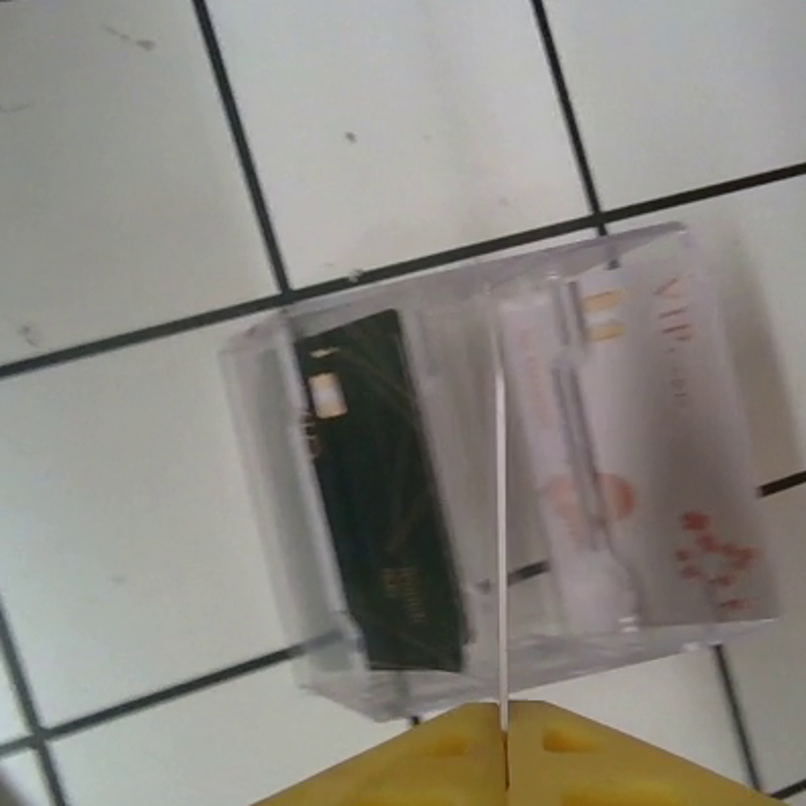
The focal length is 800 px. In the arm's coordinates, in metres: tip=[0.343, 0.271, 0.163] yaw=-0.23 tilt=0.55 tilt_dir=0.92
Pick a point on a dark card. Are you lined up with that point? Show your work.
Dark card: at (376, 494)
Spot straight below the gripper: (389, 601)
Offset right in the image ≈ -0.003 m
Offset up in the image ≈ 0.028 m
Image right, in the arm's axes = (cos(yaw), sin(yaw)) = (cos(-0.23), sin(-0.23)) = (0.974, -0.228)
Image up, in the arm's axes = (-sin(yaw), cos(yaw)) = (0.228, 0.974)
Move = offset right × image right + offset up × image up = -0.003 × (0.974, -0.228) + 0.028 × (0.228, 0.974) = (0.003, 0.028) m
Goal = tip + move = (0.343, 0.271) + (0.003, 0.028) = (0.346, 0.299) m
Length of the move = √(0.003² + 0.028²) = 0.028 m
Lined up (within 0.02 m)? 0.028 ≥ 0.02, so no
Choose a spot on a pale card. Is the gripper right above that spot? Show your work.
Pale card: at (673, 461)
Spot straight below the gripper: (389, 601)
Offset right in the image ≈ 0.068 m
Offset up in the image ≈ 0.034 m
Image right, in the arm's axes = (cos(yaw), sin(yaw)) = (cos(-0.23), sin(-0.23)) = (0.974, -0.228)
Image up, in the arm's axes = (-sin(yaw), cos(yaw)) = (0.228, 0.974)
Move = offset right × image right + offset up × image up = 0.068 × (0.974, -0.228) + 0.034 × (0.228, 0.974) = (0.074, 0.018) m
Goal = tip + move = (0.343, 0.271) + (0.074, 0.018) = (0.417, 0.289) m
Length of the move = √(0.074² + 0.018²) = 0.076 m
Lined up (within 0.02 m)? 0.076 ≥ 0.02, so no
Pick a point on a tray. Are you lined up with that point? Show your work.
Tray: at (264, 461)
Spot straight below the gripper: (389, 601)
Offset right in the image ≈ -0.032 m
Offset up in the image ≈ 0.038 m
Image right, in the arm's axes = (cos(yaw), sin(yaw)) = (cos(-0.23), sin(-0.23)) = (0.974, -0.228)
Image up, in the arm's axes = (-sin(yaw), cos(yaw)) = (0.228, 0.974)
Move = offset right × image right + offset up × image up = -0.032 × (0.974, -0.228) + 0.038 × (0.228, 0.974) = (-0.023, 0.044) m
Goal = tip + move = (0.343, 0.271) + (-0.023, 0.044) = (0.320, 0.315) m
Length of the move = √((-0.023)² + 0.044²) = 0.050 m
Lined up (within 0.02 m)? 0.050 ≥ 0.02, so no
